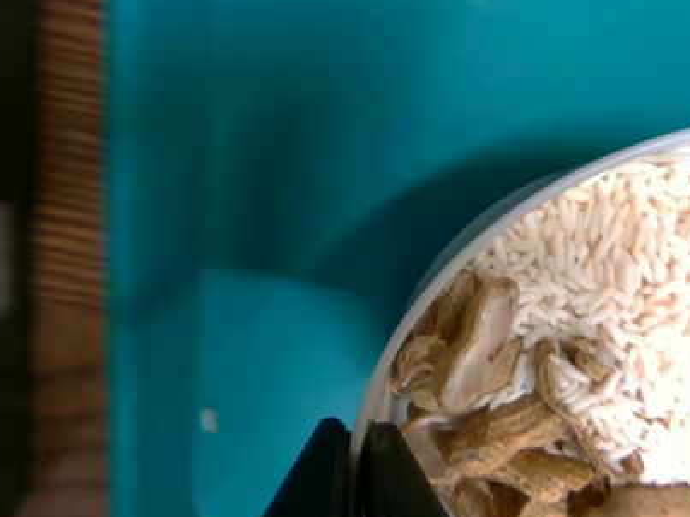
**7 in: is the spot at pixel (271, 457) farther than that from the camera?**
No.

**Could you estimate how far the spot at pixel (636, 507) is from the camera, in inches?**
4.5 in.

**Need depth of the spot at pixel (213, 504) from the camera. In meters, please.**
0.142 m.

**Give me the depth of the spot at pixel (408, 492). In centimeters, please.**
6.8 cm.

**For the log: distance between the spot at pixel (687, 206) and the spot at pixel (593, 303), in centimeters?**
2.7 cm.

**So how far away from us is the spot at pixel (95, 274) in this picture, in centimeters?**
12.8 cm.

